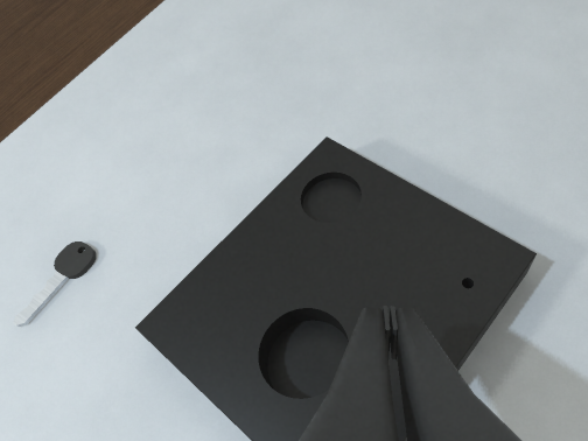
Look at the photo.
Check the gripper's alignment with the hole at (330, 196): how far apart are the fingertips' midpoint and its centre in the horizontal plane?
0.083 m
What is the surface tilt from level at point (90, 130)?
0 degrees
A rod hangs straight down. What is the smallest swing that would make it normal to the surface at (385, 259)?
0 degrees
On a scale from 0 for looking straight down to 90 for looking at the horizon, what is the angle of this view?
35 degrees
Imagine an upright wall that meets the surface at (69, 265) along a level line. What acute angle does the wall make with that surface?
90 degrees
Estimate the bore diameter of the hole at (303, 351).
0.037 m
